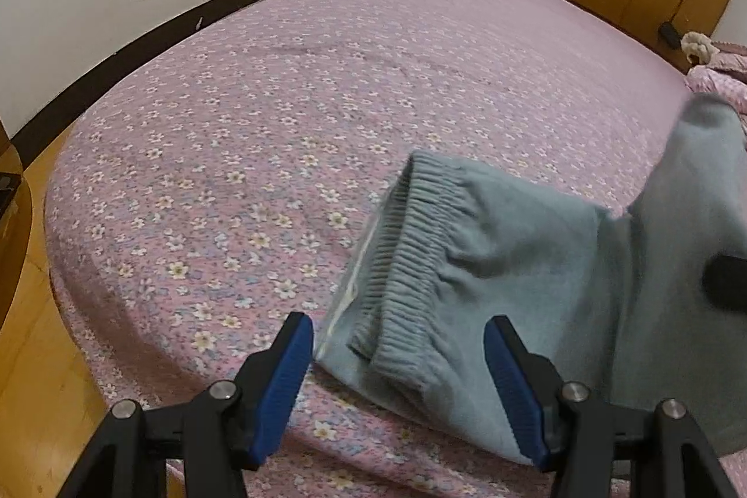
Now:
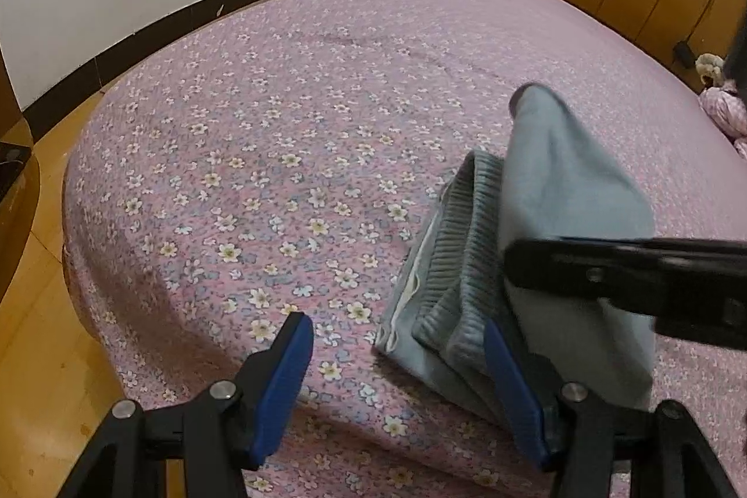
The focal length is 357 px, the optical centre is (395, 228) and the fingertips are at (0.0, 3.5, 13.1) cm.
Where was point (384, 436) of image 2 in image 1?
[315, 440]
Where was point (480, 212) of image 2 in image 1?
[411, 220]
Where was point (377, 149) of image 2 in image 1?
[321, 159]
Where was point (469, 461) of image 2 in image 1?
[402, 467]
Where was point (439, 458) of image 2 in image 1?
[370, 463]
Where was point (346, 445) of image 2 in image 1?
[289, 448]
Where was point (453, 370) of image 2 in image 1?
[385, 377]
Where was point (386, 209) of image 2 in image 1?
[326, 218]
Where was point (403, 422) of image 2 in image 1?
[332, 427]
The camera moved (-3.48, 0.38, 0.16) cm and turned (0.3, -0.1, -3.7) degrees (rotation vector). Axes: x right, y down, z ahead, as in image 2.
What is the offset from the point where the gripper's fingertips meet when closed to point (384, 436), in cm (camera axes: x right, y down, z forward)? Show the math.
In image 1: (315, 440)
Lens distortion: too large to triangulate
Depth: about 12.7 cm
Right of the camera: about -0.5 cm
Down from the camera: about 8.4 cm
Offset = (right, down, depth) - fingertips = (-0.5, 8.4, 12.7) - (0.0, 3.5, 13.1) = (-0.5, 4.9, -0.4) cm
Would closing now pinch that exact spot? no
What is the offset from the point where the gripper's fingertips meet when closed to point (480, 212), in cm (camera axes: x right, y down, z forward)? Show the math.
In image 1: (411, 220)
Lens distortion: small
With the camera's turn undone = (411, 220) rotated by (-0.3, 0.1, 3.7) degrees = (412, 223)
Shift in x = 412 - 480 = -68 px
Pixels from centre = 412 - 395 = 17 px
Depth = (focal length * move right - pixels from centre * move ahead) / shift = (357 * (-3.48) - 17 * 0.16) / (-68) = (-1242.36 - 2.72) / (-68) = -1245.08 / (-68) = 18.3 cm
Right of the camera = (x - centre x) * depth / focal length = (480 - 395) * 18.3 / 357 = 4.4 cm
Down from the camera = (y - centre y) * depth / focal length = (212 - 228) * 18.3 / 357 = -0.8 cm
Offset = (right, down, depth) - fingertips = (4.4, -0.8, 18.3) - (0.0, 3.5, 13.1) = (4.4, -4.3, 5.2) cm
Would closing now pinch that exact spot? no
